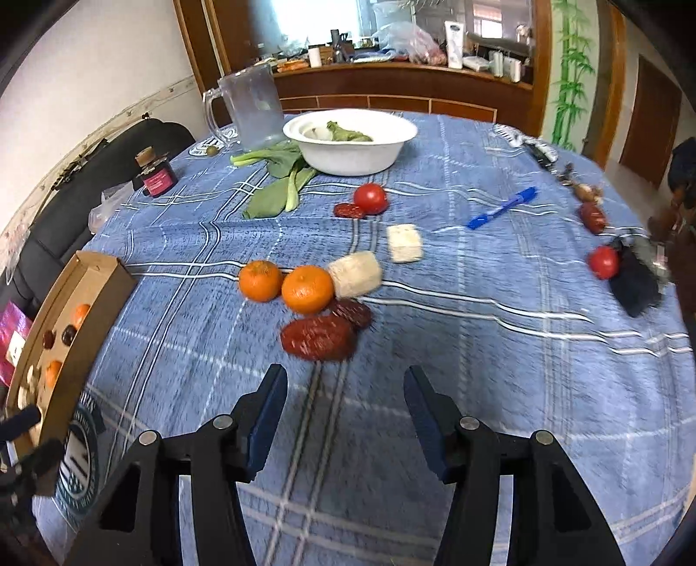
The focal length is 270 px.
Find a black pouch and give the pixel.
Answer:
(635, 283)

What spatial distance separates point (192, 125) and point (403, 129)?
1.532 metres

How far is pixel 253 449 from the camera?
0.068 metres

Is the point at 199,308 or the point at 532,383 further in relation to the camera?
the point at 199,308

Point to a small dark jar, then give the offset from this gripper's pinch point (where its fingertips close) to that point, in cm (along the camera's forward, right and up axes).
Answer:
(155, 174), offset (20.3, -31.9, 24.9)

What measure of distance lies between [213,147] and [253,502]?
54.1cm

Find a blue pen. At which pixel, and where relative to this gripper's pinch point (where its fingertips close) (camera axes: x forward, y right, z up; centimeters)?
[503,208], offset (9.2, 15.8, 12.8)

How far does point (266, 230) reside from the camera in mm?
238

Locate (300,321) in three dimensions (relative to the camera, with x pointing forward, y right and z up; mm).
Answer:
(158, -26, -13)

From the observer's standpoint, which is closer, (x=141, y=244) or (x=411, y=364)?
(x=411, y=364)

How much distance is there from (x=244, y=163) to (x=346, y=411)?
372mm

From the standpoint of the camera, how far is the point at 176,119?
40.90 inches

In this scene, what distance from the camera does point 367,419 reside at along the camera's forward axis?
13.9cm

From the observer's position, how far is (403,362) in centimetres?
15.5

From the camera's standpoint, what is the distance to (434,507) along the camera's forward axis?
10.3cm

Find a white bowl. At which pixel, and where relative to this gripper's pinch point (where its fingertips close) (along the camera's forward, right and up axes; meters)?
(348, 163), offset (0.124, 0.004, 0.179)

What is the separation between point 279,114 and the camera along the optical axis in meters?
0.319

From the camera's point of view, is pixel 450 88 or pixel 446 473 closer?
pixel 446 473

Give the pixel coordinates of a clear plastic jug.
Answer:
(255, 109)

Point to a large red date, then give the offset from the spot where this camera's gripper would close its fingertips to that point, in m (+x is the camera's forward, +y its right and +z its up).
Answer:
(318, 338), offset (0.020, -0.015, 0.015)

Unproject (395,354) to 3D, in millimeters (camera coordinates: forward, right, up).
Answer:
(159, 32, -33)

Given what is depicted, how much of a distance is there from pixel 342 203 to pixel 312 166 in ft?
0.288

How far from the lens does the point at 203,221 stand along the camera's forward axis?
10.34 inches
